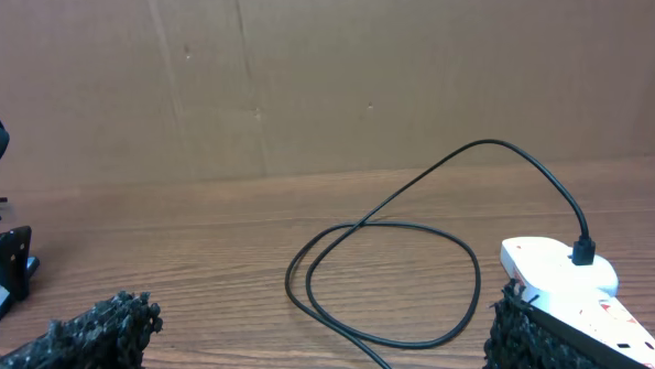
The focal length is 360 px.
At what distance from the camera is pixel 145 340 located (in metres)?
0.094

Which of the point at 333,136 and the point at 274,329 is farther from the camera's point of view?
the point at 333,136

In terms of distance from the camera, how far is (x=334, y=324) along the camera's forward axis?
333 mm

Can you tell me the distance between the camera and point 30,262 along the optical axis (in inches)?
18.00

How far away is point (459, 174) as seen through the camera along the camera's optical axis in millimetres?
588

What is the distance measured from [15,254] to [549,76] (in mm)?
740

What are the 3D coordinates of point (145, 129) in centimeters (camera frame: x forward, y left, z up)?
(64.9, 33.3, 10.1)

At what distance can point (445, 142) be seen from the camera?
607mm

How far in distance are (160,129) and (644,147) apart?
2.700ft

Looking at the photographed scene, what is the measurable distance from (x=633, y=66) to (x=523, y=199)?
270mm

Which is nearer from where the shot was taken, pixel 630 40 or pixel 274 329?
pixel 274 329

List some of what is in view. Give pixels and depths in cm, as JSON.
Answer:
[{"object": "socket", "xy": [557, 269], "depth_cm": 28.7}]

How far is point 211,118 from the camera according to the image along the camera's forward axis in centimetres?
62.8

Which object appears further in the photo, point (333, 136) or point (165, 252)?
point (333, 136)

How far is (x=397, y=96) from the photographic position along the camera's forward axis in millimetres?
582

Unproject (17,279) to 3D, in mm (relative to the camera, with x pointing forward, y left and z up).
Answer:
(386, 341, -104)

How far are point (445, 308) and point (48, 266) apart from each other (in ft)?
1.652

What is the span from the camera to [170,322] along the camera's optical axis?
359 millimetres
